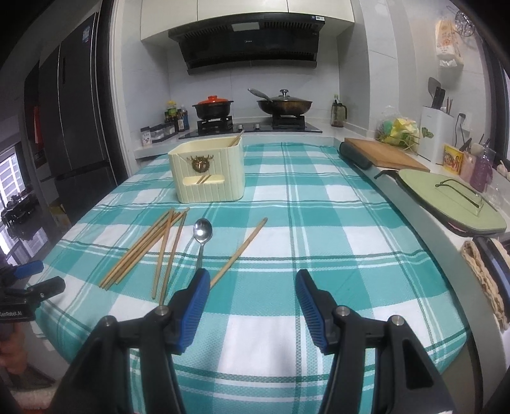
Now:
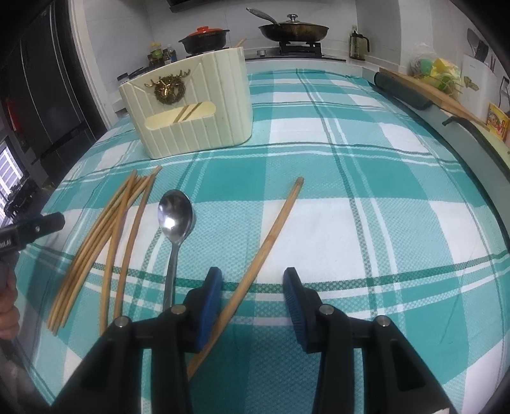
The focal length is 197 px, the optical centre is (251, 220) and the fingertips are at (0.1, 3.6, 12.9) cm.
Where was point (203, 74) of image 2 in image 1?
[220, 159]
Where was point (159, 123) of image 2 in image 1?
[191, 182]
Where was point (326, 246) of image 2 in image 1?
[273, 245]
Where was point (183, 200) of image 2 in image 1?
[208, 223]
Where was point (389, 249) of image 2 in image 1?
[306, 246]
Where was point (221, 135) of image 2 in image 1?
[226, 195]
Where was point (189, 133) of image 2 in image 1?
[208, 191]
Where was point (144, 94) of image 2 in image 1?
[185, 163]
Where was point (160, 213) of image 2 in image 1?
[195, 228]
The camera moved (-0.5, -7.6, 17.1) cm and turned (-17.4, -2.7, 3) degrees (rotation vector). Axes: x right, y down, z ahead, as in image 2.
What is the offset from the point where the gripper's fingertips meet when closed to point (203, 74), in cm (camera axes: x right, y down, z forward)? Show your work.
Same point in image 1: (220, 159)
Lens distortion: too large to triangulate
Depth ≈ 15.9 cm
Right of the camera ≈ -5.0 cm
Down from the camera ≈ -15.3 cm
From the fingertips = (right, down, depth) - fingertips = (-5.0, -15.3, 15.9) - (0.1, 3.6, 12.9) = (-5.1, -18.9, 3.0) cm
Between the fingers? no
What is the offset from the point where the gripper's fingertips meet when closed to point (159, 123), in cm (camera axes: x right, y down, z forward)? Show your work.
Same point in image 1: (191, 182)
Lens distortion: too large to triangulate
Depth ≈ 20.6 cm
Right of the camera ≈ -11.6 cm
Down from the camera ≈ -12.3 cm
From the fingertips = (right, down, depth) - fingertips = (-11.6, -12.3, 20.6) - (0.1, 3.6, 12.9) = (-11.7, -15.9, 7.7) cm
Between the fingers? no
